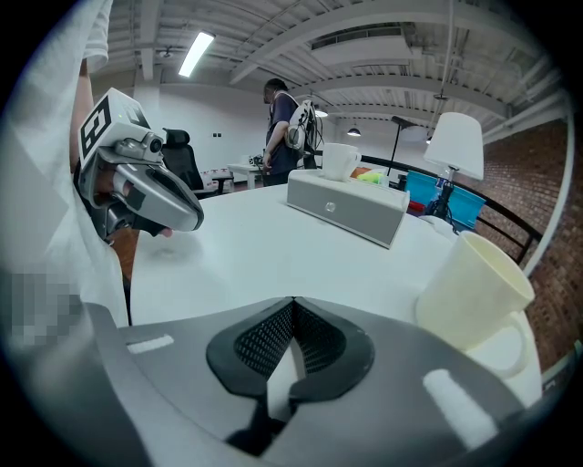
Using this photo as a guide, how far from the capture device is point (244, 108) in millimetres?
2958

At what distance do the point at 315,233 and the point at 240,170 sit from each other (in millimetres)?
1316

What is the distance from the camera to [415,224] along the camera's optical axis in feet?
0.985

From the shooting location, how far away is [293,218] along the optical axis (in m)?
0.275

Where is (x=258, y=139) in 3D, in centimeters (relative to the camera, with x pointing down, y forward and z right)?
(-275.0, 361.9, -102.8)

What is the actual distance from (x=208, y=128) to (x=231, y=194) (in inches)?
148.88

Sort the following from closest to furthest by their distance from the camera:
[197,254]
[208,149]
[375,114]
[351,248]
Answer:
[197,254]
[351,248]
[208,149]
[375,114]

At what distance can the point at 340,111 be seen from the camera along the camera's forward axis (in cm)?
410.0

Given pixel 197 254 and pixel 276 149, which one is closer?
pixel 197 254

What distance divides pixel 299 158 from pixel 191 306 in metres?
1.120

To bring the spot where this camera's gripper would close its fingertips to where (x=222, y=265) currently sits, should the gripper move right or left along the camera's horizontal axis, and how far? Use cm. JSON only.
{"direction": "left", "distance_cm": 7.7}

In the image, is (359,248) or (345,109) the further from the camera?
(345,109)

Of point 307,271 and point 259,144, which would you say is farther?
point 259,144

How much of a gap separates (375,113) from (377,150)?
141.2 cm

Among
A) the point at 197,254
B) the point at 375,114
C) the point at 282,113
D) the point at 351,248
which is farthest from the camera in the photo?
the point at 375,114

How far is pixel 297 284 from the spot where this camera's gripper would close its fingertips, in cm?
3.5

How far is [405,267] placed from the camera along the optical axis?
0.535 ft

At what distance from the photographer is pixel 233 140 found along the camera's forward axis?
125.37 inches

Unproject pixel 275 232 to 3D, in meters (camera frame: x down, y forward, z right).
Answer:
(0.002, 0.227, -0.028)

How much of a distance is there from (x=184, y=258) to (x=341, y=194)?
0.261m

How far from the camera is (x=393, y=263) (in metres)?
0.172

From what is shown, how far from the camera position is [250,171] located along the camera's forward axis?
45.15 inches

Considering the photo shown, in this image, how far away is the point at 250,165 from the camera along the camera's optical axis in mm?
1226

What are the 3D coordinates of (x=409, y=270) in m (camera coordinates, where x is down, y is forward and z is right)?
(0.056, 0.158, 0.167)

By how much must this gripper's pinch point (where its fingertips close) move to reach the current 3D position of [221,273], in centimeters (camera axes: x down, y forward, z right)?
(-0.5, 3.7, -7.4)

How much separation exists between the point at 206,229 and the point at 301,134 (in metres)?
0.903

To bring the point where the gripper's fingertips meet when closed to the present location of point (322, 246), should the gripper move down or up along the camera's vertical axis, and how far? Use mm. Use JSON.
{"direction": "up", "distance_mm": 30}
